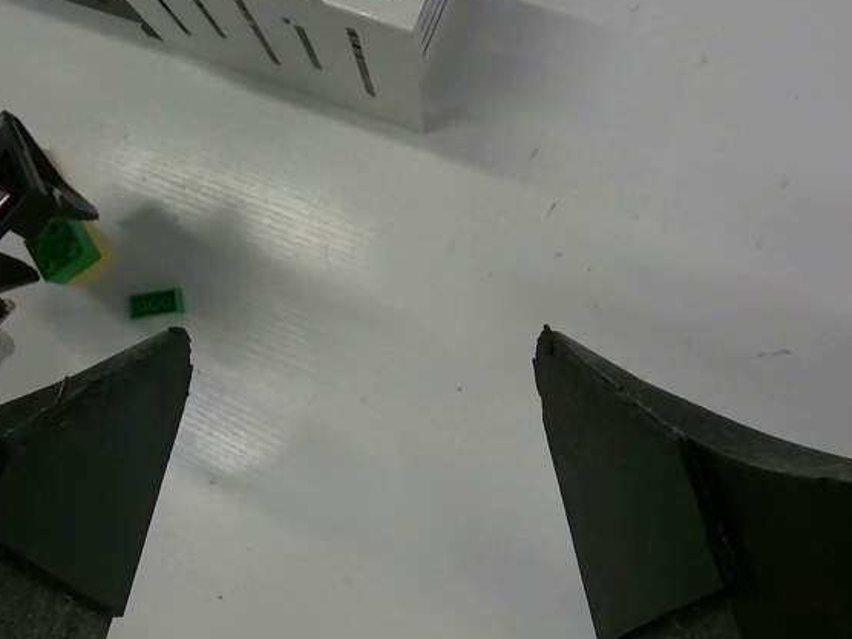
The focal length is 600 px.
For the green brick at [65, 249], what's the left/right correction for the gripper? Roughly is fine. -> Left 0.19 m.
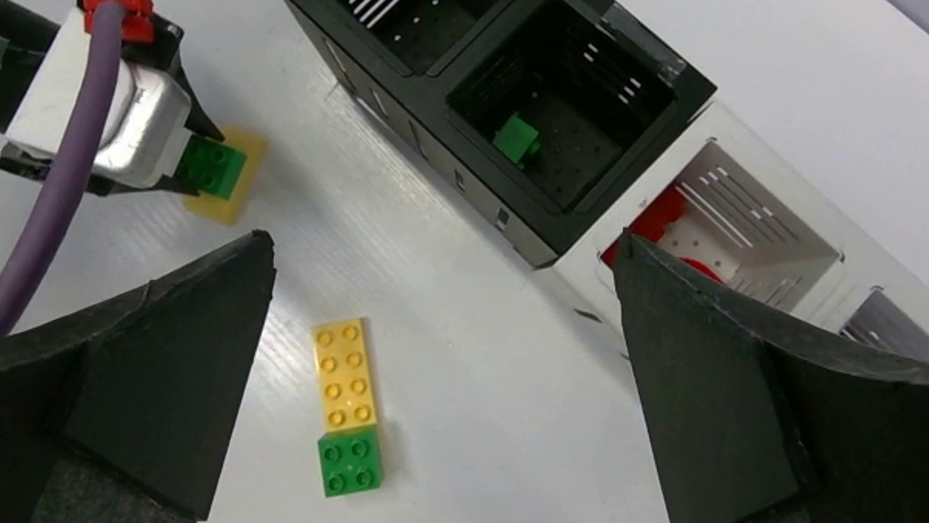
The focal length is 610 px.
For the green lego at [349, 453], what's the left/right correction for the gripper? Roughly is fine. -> Left 0.06 m.
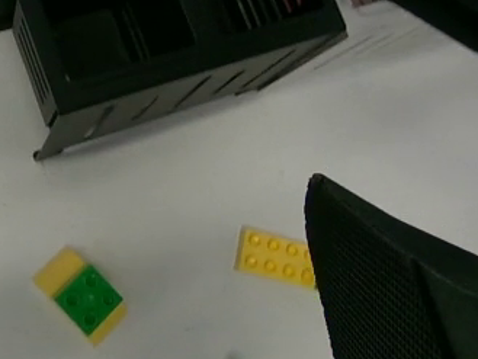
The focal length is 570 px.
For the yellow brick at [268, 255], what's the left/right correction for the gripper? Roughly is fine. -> Right 0.09 m.
